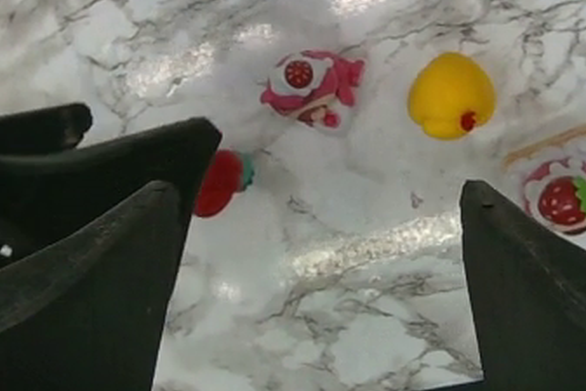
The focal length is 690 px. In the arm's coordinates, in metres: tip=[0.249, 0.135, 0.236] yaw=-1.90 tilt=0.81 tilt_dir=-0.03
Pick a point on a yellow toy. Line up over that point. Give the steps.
Yellow toy: pixel (451, 101)
Spot straight below the gripper: (441, 112)
Offset right in the image ≈ 0.004 m
Offset up in the image ≈ 0.006 m
Image right, in the arm's axes = (cos(yaw), sin(yaw)) = (cos(-1.90), sin(-1.90)) = (-0.323, -0.946)
Image up, in the arm's axes = (-sin(yaw), cos(yaw)) = (0.946, -0.323)
Move = offset right * image right + offset up * image up = 0.004 * (-0.323, -0.946) + 0.006 * (0.946, -0.323) = (0.004, -0.006) m
Goal = tip + move = (0.249, 0.135) + (0.004, -0.006) = (0.253, 0.129) m
Length of the move = sqrt(0.004^2 + (-0.006)^2) = 0.007 m
Already lined up (within 0.02 m)? 0.007 < 0.02, so yes
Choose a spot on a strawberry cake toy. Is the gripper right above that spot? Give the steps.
Strawberry cake toy: pixel (312, 84)
Spot straight below the gripper: (441, 112)
Offset right in the image ≈ -0.060 m
Offset up in the image ≈ 0.012 m
Image right, in the arm's axes = (cos(yaw), sin(yaw)) = (cos(-1.90), sin(-1.90)) = (-0.323, -0.946)
Image up, in the arm's axes = (-sin(yaw), cos(yaw)) = (0.946, -0.323)
Move = offset right * image right + offset up * image up = -0.060 * (-0.323, -0.946) + 0.012 * (0.946, -0.323) = (0.031, 0.053) m
Goal = tip + move = (0.249, 0.135) + (0.031, 0.053) = (0.280, 0.188) m
Length of the move = sqrt(0.031^2 + 0.053^2) = 0.061 m
Lined up (within 0.02 m)? 0.061 >= 0.02, so no
